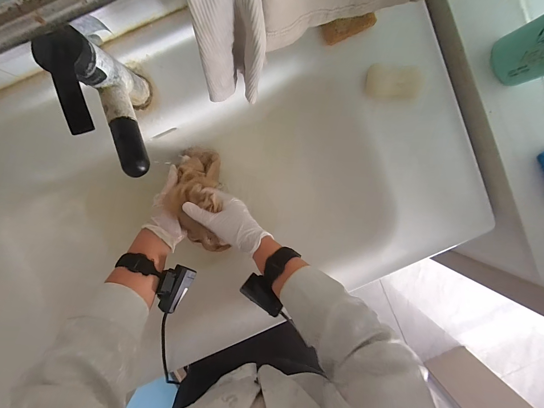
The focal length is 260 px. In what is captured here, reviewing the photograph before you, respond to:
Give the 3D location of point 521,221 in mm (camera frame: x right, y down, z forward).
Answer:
(409, 28, 433)

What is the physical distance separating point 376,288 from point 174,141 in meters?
1.25

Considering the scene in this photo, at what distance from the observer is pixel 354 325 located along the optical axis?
0.29 m

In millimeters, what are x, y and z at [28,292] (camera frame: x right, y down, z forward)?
(-425, 155, 460)

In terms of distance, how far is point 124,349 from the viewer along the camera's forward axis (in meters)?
0.31

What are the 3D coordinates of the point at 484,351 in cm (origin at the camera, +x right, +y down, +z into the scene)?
(113.9, 79.0, 140.9)

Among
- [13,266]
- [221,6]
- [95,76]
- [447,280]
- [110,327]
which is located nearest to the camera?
[221,6]

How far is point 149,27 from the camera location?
0.36 metres

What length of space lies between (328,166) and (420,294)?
3.957 ft

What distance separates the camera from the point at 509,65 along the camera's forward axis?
37.5 cm

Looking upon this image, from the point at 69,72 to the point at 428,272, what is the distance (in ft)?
4.96

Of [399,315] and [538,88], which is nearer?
[538,88]

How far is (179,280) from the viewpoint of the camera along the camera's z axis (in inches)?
15.72

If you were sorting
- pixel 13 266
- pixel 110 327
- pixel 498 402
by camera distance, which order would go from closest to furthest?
pixel 110 327, pixel 13 266, pixel 498 402

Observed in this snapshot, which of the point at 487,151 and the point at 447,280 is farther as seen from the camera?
the point at 447,280

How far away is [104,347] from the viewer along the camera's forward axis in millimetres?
298

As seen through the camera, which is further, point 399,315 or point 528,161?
point 399,315

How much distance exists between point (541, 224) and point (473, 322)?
1.29 metres

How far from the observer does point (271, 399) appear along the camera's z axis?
0.26m

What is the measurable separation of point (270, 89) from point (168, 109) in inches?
6.95

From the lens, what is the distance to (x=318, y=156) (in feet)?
1.71

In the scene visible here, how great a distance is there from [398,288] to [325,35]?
1311 mm

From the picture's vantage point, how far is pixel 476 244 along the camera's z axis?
0.55 m
